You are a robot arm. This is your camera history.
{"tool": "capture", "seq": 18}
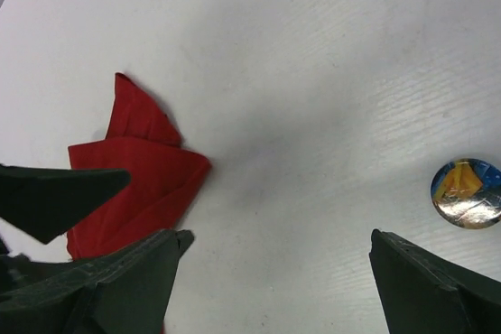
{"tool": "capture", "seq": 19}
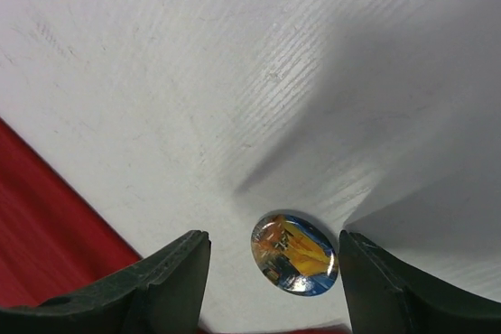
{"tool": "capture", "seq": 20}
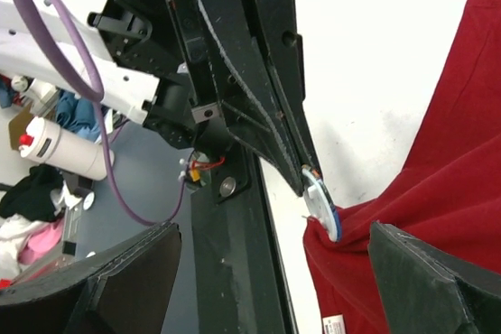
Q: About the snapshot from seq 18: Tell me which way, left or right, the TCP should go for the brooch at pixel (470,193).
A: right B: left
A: A
